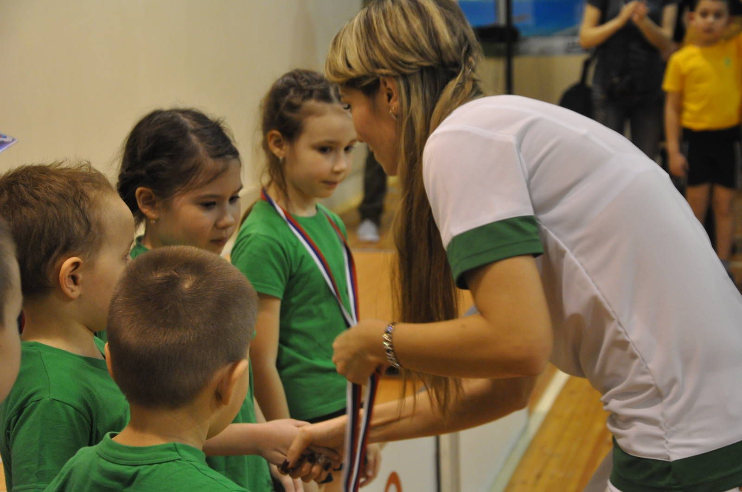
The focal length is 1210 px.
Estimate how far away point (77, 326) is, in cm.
163.9
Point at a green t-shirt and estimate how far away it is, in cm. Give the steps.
Location: (298, 302)
Edge pixels: (265, 201), (323, 413)
Size in the image = sqrt((323 - 265)^2 + (413 - 201)^2) = 220 px
Physical size: about 40.4 cm
Distance from the camera = focal length * physical size / size in the image = 1210 * 40.4 / 220 = 222.2 cm
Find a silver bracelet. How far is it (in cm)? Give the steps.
Location: (390, 346)
Edge pixels: (387, 326), (395, 367)
Size in the image = sqrt((395 - 387)^2 + (367 - 326)^2) = 42 px
Physical size: about 5.6 cm
Distance from the camera = focal length * physical size / size in the image = 1210 * 5.6 / 42 = 161.3 cm
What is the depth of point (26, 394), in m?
1.539
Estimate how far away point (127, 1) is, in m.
3.100
